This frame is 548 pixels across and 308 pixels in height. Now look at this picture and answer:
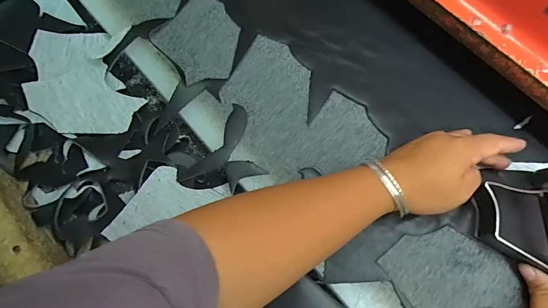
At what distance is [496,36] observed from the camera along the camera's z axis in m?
0.34

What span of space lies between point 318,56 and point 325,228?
231mm

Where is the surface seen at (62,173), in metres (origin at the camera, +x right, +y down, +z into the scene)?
(-0.230, 0.021, 0.364)

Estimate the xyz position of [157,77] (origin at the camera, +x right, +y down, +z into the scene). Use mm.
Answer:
(-146, -96, 417)

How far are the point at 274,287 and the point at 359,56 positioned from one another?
29.4 cm

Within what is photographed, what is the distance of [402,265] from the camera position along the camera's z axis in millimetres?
338

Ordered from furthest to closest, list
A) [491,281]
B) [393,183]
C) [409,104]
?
[409,104] > [491,281] > [393,183]

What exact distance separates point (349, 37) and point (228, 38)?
0.15 meters

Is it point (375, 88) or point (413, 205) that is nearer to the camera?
point (413, 205)

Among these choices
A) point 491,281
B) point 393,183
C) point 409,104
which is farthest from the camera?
point 409,104

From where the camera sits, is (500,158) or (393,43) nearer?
(500,158)

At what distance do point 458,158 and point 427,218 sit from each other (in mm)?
87

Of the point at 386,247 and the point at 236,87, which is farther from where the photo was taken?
the point at 236,87

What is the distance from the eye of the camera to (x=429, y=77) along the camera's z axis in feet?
1.33

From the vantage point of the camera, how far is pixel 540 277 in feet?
1.02

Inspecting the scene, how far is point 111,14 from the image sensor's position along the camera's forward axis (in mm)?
436

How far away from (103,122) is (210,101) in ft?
0.45

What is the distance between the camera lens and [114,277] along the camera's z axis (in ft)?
0.56

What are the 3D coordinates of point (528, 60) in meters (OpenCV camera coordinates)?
(0.250, -0.091, 0.329)

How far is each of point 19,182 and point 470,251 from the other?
1.583ft

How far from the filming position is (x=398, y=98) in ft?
1.31

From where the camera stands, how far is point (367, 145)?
379mm

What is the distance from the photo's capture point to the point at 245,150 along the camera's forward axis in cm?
37.6
